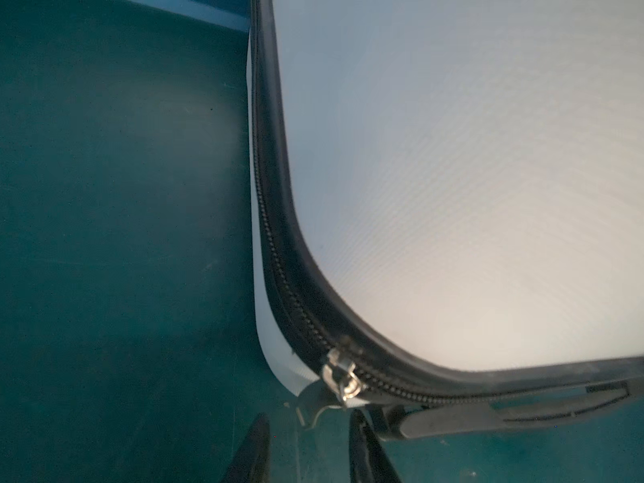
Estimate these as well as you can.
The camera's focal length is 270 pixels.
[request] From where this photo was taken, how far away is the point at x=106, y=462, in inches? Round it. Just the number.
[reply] 5
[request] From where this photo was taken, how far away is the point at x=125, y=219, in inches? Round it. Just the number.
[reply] 7
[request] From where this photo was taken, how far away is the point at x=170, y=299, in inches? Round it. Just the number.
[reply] 7
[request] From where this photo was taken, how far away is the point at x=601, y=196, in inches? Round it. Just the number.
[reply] 2
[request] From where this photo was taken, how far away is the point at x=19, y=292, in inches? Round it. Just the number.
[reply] 6
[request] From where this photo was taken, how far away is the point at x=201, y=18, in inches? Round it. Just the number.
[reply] 13
